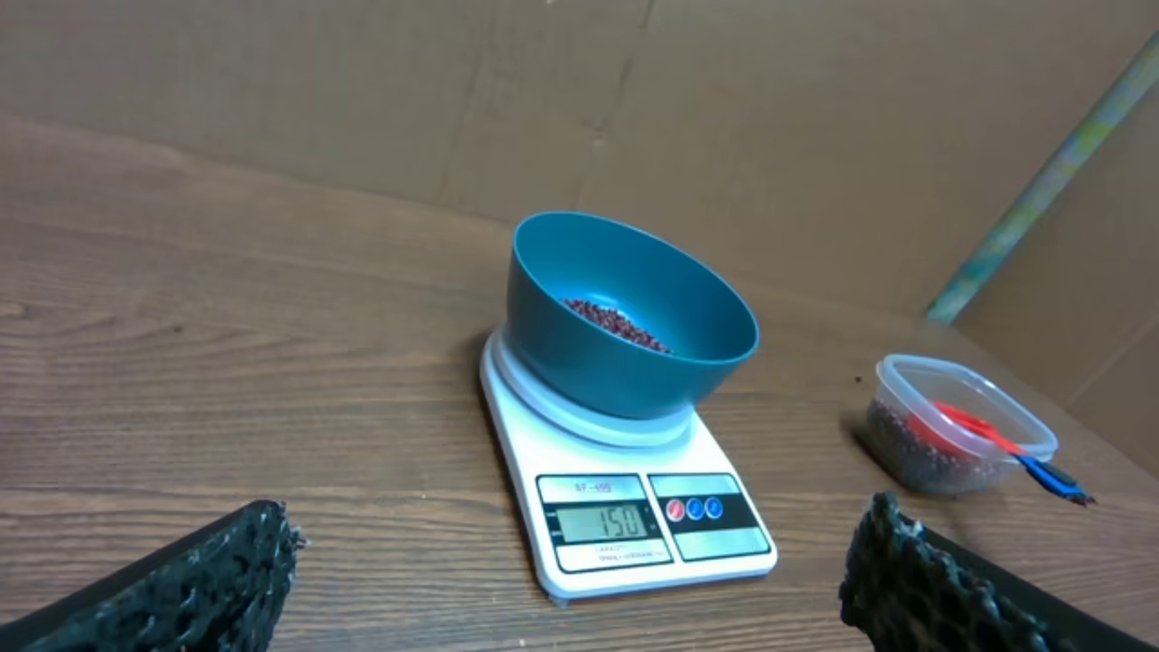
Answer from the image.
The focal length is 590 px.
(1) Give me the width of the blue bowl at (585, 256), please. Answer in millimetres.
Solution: roughly 134 mm
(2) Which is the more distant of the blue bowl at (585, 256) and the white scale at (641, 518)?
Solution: the blue bowl
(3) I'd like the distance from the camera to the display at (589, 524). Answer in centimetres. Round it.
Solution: roughly 30 cm
